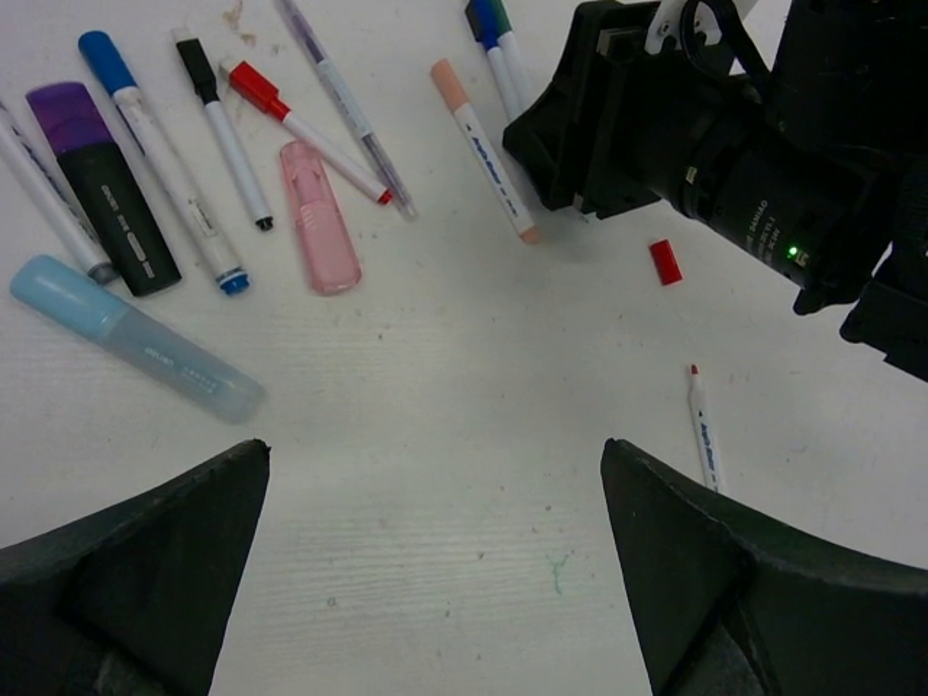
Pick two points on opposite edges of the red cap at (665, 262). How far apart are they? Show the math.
True size ~ 3.0 cm
Edge pixels: (657, 242), (674, 283)
Apparent size = sqrt((674 - 657)**2 + (283 - 242)**2) = 44 px
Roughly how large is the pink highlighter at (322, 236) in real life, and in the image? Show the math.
True size ~ 8.7 cm
Edge pixels: (291, 142), (341, 292)
Apparent size = sqrt((341 - 291)**2 + (292 - 142)**2) = 158 px
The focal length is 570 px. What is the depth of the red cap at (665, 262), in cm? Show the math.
Distance = focal length * true size / apparent size = 570 * 3.0 / 44 = 38.9 cm
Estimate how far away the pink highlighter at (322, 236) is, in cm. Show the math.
Distance = focal length * true size / apparent size = 570 * 8.7 / 158 = 31.4 cm
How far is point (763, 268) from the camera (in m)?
0.429
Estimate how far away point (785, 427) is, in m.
0.419
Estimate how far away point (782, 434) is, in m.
0.418
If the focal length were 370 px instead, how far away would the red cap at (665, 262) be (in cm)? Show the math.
Distance = focal length * true size / apparent size = 370 * 3.0 / 44 = 25.2 cm
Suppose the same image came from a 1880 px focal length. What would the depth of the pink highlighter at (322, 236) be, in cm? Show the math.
Distance = focal length * true size / apparent size = 1880 * 8.7 / 158 = 103.5 cm
